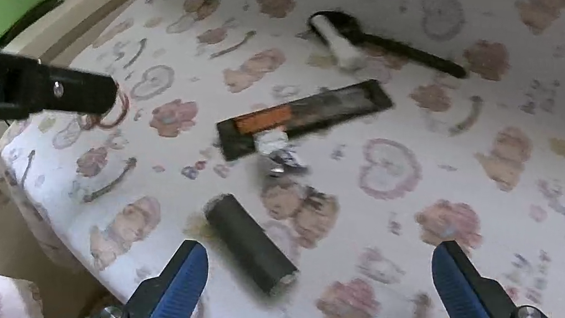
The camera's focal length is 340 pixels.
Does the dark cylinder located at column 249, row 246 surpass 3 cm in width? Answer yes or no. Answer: No
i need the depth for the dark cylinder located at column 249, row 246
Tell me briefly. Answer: Depth: 13.6 cm.
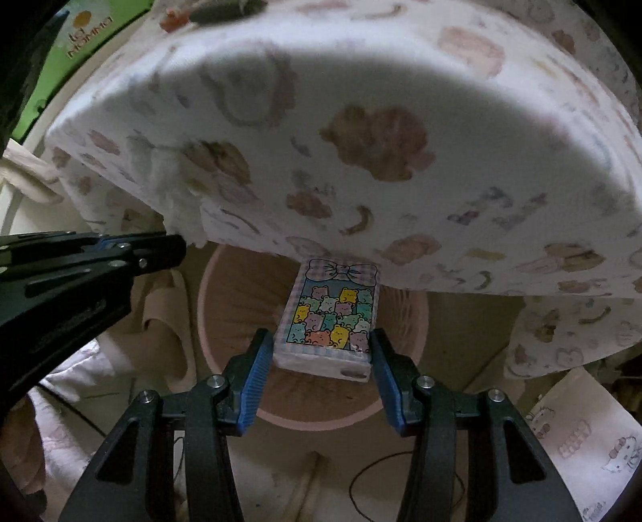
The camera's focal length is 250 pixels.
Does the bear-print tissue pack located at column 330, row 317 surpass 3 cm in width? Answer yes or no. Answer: Yes
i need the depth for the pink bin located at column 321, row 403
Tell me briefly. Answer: Depth: 24.8 cm.
